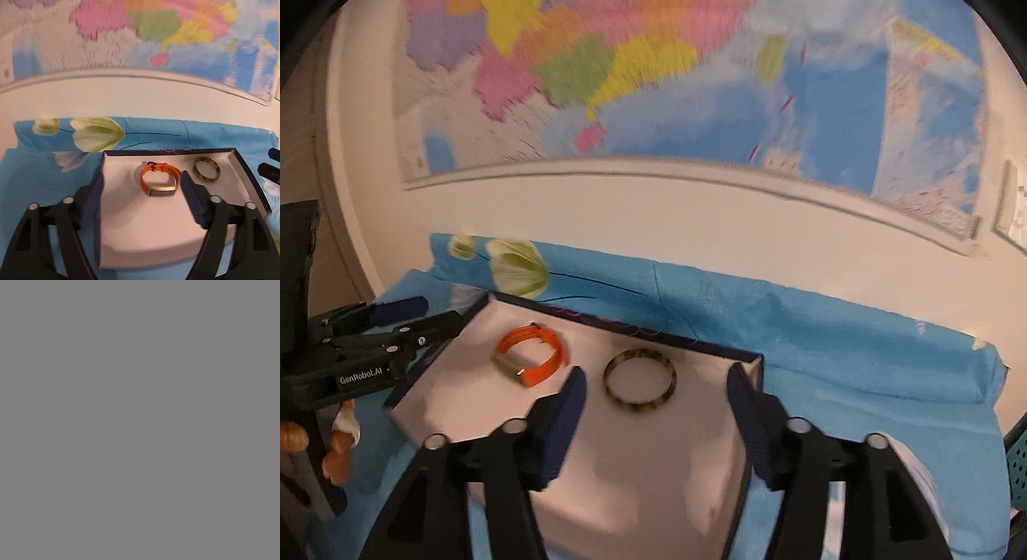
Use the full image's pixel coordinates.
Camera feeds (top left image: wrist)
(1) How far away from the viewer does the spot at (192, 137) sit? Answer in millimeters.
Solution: around 303 millimeters
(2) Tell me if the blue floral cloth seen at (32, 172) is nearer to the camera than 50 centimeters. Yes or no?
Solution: yes
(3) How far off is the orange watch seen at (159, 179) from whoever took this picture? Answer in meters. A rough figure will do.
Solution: around 0.22 meters
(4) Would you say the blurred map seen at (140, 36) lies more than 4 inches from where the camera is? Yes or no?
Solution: yes
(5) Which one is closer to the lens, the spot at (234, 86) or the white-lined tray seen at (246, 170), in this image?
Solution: the white-lined tray seen at (246, 170)
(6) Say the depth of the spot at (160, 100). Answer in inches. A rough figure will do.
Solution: around 11 inches
